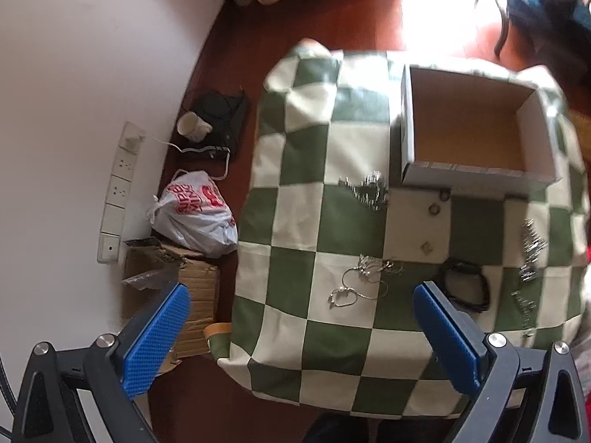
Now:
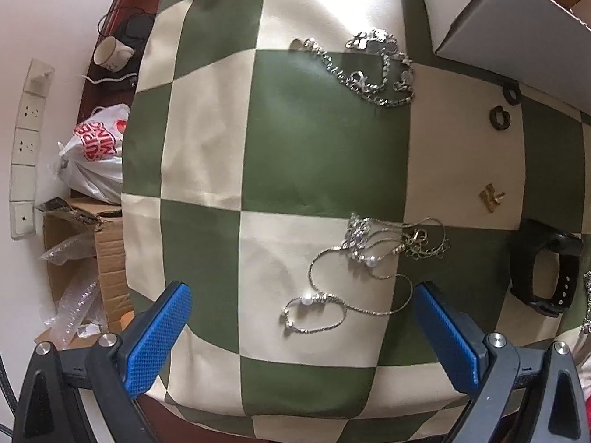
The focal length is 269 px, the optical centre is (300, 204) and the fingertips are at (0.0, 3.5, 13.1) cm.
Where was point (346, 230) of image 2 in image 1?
[358, 260]
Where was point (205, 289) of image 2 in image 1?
[294, 287]
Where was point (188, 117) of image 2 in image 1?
[291, 209]
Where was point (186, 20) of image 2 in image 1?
[284, 151]
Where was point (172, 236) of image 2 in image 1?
[277, 264]
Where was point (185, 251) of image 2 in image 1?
[285, 271]
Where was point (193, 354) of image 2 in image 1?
[279, 324]
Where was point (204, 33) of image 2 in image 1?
[296, 163]
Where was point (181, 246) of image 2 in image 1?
[283, 268]
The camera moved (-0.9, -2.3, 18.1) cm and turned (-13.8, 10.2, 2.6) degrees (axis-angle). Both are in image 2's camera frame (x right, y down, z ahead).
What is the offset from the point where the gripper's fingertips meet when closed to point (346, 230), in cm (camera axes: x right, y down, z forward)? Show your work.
Match in image 1: (358, 260)
Lens distortion: too large to triangulate
Estimated depth: about 11.9 cm
Right of the camera = (x - centre x) * depth / focal length = (346 - 300) * 11.9 / 269 = 2.0 cm
Down from the camera = (y - centre y) * depth / focal length = (230 - 204) * 11.9 / 269 = 1.2 cm
From the fingertips = (right, down, depth) - fingertips = (2.0, 1.2, 11.9) - (0.0, 3.5, 13.1) = (2.0, -2.3, -1.2) cm
Between the fingers? no
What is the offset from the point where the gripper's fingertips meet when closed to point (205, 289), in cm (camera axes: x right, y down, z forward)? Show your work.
Match in image 1: (294, 287)
Lens distortion: small
Without the rotation = (294, 287) rotated by (13.8, -10.2, -2.6) degrees = (249, 222)
Shift in y = 222 - 289 = -67 px
Pixels from centre = 222 - 204 = 18 px
Depth = (focal length * move down - pixels from centre * move ahead) / shift = (269 * (-2.3) - 18 * 18.1) / (-67) = (-618.7 - 325.8) / (-67) = -944.5 / (-67) = 14.1 cm
Right of the camera: about -5.4 cm
Down from the camera: about 4.8 cm
From the fingertips = (right, down, depth) - fingertips = (-5.4, 4.8, 14.1) - (0.0, 3.5, 13.1) = (-5.4, 1.3, 1.0) cm
Between the fingers? no
